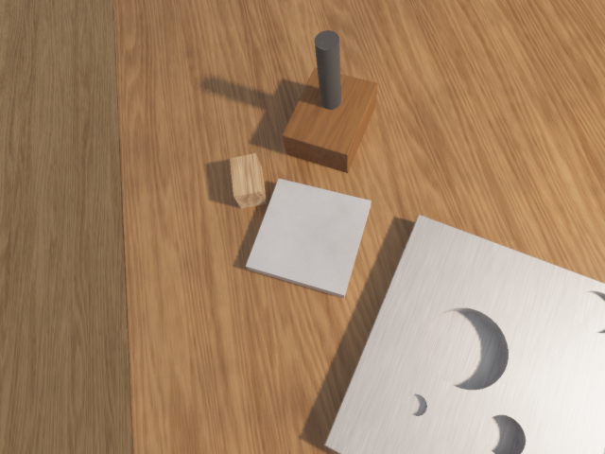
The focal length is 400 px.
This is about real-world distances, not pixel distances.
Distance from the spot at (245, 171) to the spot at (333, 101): 3 inches
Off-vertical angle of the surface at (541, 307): 90°
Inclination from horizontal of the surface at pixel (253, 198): 89°
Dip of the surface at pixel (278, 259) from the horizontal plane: 0°
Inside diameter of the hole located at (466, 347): 2 inches
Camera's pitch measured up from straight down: 22°
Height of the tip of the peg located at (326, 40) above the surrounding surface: 2 inches
